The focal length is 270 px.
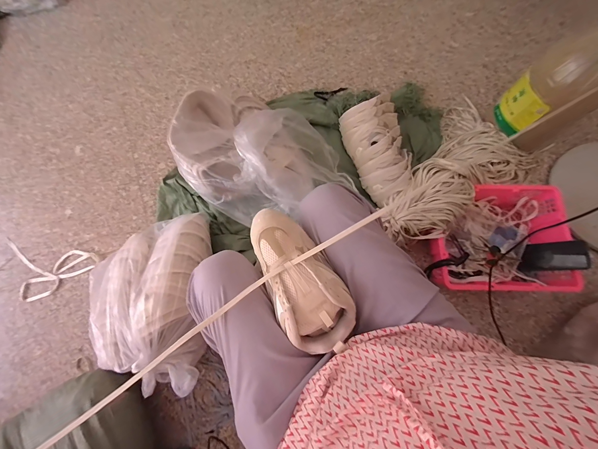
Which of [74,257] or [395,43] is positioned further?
[395,43]

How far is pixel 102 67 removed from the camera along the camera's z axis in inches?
41.34

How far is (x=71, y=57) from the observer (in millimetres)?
1069

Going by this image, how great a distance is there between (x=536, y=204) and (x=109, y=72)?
1615 mm

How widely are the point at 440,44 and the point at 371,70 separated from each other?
300 mm

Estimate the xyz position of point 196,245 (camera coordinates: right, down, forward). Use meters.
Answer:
(-0.272, 0.057, 0.712)

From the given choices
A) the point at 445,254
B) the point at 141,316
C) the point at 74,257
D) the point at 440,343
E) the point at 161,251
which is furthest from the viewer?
the point at 74,257

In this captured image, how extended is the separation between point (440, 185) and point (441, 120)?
39.1 centimetres

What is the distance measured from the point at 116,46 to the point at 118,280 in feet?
3.144

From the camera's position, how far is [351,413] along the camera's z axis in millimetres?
310

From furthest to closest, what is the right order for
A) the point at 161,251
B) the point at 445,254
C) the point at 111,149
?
the point at 111,149
the point at 445,254
the point at 161,251

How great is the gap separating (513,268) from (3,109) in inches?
74.09

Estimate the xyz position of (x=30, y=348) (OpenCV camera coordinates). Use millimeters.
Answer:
(-786, 364, 790)

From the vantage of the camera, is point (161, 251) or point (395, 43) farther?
point (395, 43)

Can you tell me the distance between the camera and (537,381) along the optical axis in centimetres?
23.7

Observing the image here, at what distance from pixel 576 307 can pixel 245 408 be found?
42.58 inches

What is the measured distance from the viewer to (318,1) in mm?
1101

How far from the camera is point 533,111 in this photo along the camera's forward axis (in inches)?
32.21

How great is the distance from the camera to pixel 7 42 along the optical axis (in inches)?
42.62

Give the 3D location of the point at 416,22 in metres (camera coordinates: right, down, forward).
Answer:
(0.463, -0.794, 1.060)

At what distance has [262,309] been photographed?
0.411 m

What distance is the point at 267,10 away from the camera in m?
1.077

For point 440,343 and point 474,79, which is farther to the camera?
point 474,79
